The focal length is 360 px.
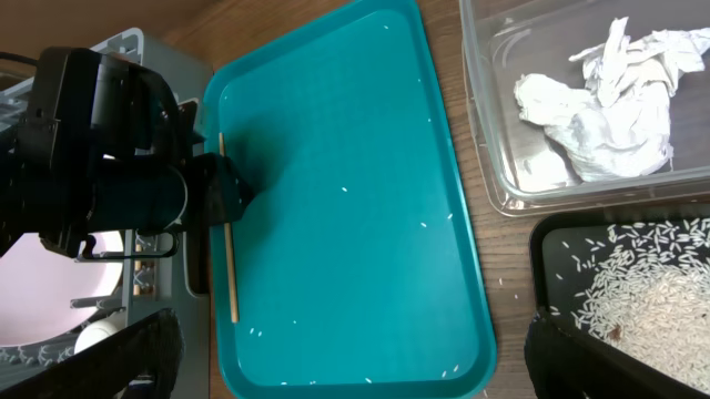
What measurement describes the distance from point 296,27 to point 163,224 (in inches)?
11.57

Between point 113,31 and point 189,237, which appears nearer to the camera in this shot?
point 189,237

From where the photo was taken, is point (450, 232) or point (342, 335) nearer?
point (450, 232)

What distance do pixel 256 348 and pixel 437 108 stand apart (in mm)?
326

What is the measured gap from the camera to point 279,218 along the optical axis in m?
0.42

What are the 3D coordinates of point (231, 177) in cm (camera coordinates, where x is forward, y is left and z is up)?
(35.8, 12.0, 2.0)

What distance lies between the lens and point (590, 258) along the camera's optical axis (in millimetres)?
283

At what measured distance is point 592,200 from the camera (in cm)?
28.6

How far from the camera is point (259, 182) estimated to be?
0.44 meters

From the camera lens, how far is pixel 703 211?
0.841 ft

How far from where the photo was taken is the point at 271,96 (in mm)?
450

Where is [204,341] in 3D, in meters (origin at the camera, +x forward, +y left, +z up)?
(0.436, 0.179, -0.176)

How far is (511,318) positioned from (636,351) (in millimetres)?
84

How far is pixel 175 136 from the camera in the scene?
320mm

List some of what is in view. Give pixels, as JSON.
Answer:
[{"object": "clear tub", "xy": [487, 132]}]

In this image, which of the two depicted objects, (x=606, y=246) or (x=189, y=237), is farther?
(x=189, y=237)

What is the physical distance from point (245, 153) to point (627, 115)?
1.272 ft

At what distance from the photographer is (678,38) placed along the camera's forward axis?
0.818ft
